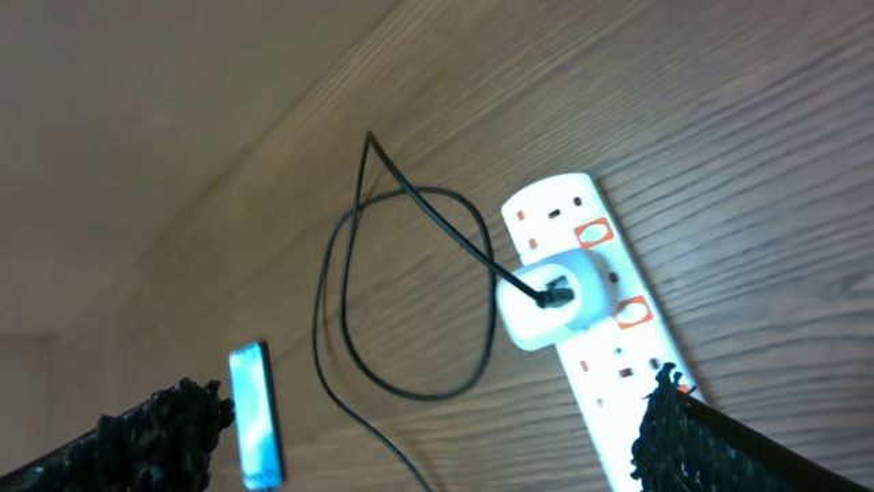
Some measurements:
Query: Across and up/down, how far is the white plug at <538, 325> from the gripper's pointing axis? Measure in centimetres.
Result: It's 6.2 centimetres to the right and 8.4 centimetres down in the gripper's frame.
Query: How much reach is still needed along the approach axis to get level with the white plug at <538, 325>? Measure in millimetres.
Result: About 151 millimetres.
